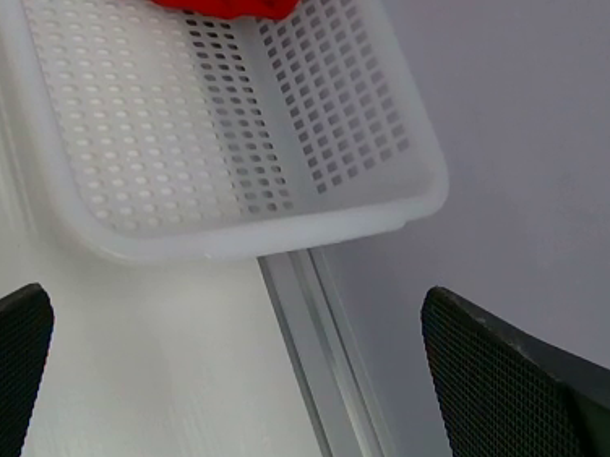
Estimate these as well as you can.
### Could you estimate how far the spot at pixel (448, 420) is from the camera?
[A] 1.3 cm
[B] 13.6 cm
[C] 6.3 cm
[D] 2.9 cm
[B]

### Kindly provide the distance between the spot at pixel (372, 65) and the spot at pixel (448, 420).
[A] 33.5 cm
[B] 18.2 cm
[A]

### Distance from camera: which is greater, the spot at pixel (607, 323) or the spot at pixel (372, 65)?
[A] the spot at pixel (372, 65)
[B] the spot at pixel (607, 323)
[A]

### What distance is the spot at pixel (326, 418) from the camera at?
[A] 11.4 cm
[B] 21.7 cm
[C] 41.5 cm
[C]

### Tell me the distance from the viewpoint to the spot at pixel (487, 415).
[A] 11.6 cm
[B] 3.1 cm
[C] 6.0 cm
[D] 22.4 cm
[A]

